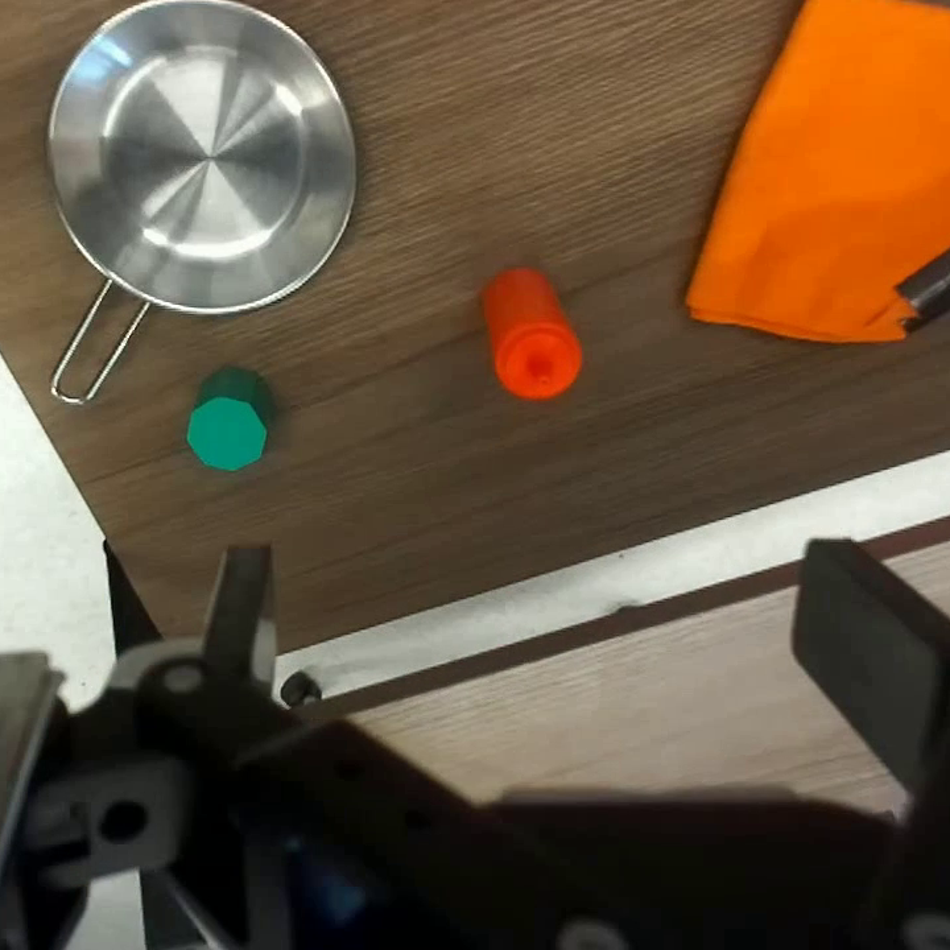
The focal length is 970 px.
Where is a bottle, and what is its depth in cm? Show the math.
Pixel: (531, 335)
Opposite edges: (489, 342), (571, 326)
Size in the image = sqrt((571 - 489)^2 + (342 - 326)^2) = 84 px
True size ≈ 3.5 cm
Distance from the camera = focal length * true size / size in the image = 970 * 3.5 / 84 = 40.4 cm
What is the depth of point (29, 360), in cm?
49.4
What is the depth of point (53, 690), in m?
0.111
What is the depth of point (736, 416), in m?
0.508
